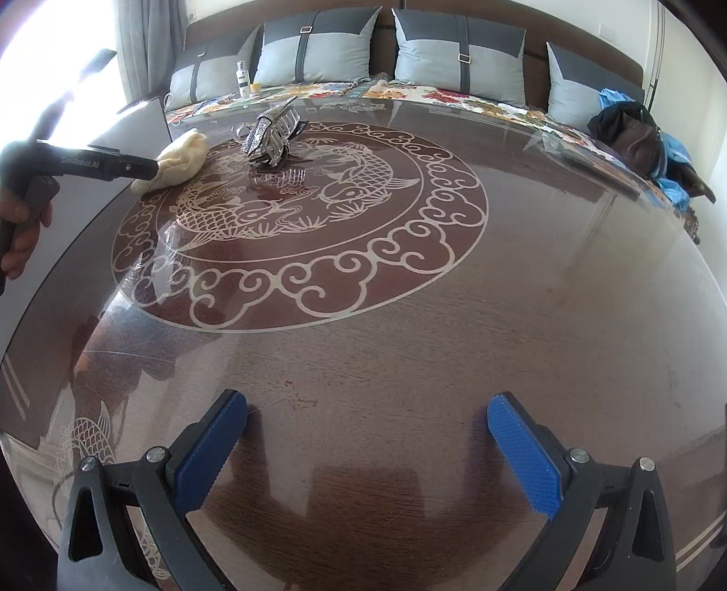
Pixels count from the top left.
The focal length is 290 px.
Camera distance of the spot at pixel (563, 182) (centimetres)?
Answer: about 25.7 centimetres
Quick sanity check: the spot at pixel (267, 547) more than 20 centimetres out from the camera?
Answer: no
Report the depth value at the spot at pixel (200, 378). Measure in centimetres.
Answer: about 11.7 centimetres
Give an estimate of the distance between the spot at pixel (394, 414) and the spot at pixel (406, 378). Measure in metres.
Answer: about 0.017 metres
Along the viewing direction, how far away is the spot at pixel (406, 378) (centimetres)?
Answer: about 11.9 centimetres
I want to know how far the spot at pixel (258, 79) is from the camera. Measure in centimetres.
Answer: about 96.5 centimetres
